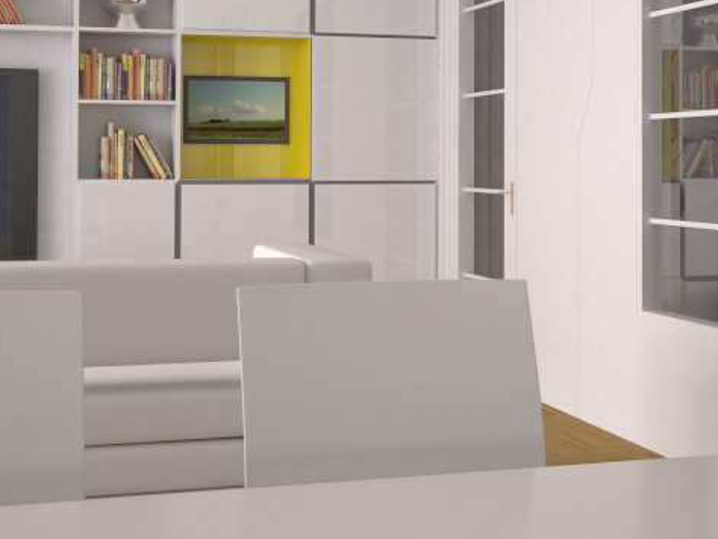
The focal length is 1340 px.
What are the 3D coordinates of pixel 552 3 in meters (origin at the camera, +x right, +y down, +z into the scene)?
(0.88, -1.22, 6.04)

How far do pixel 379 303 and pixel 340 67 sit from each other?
5.48 meters

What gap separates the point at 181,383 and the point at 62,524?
216 cm

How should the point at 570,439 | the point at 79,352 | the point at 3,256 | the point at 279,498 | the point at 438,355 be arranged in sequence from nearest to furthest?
the point at 279,498
the point at 79,352
the point at 438,355
the point at 570,439
the point at 3,256

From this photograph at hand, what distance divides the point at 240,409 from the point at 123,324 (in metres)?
0.38

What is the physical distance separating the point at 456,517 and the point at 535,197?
16.0 feet

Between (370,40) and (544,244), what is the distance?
76.5 inches

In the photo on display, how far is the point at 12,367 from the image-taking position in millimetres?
1977

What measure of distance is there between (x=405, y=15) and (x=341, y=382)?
572cm

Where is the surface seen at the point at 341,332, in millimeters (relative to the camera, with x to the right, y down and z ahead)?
(-26, 97, 2121)

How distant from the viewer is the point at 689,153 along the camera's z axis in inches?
195

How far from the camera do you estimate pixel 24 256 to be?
7.38m

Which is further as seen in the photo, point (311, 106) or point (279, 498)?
point (311, 106)

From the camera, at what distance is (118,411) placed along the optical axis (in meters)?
3.54

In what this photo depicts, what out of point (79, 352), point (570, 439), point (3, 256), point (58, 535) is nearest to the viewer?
point (58, 535)

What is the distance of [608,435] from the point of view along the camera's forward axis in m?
5.55

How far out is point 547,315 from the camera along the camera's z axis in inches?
244

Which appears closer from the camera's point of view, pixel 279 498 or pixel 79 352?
pixel 279 498

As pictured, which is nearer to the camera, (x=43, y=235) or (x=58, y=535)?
(x=58, y=535)

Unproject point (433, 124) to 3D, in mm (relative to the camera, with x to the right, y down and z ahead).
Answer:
(431, -830, 7670)

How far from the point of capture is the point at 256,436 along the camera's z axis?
2.02m

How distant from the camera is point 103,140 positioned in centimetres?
725

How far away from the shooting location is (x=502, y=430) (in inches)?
83.9
